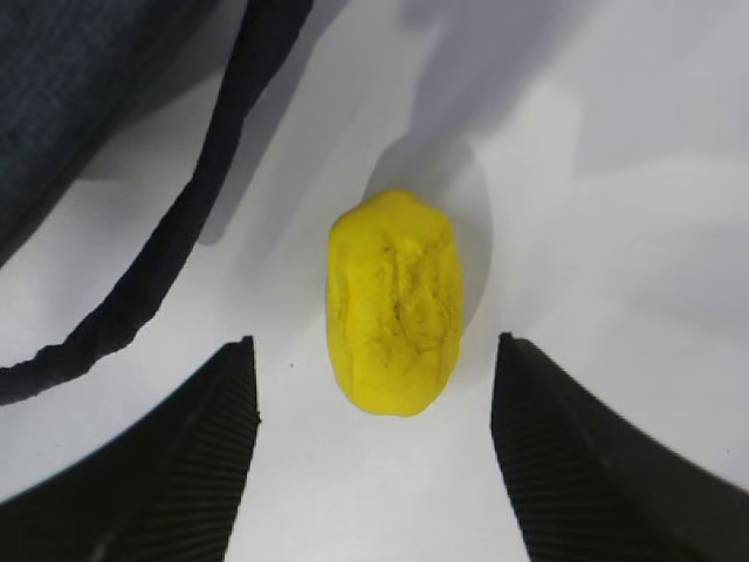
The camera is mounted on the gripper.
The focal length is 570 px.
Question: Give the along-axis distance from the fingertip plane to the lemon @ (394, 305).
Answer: 5.0 cm

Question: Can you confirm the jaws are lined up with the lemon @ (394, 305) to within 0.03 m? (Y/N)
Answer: Y

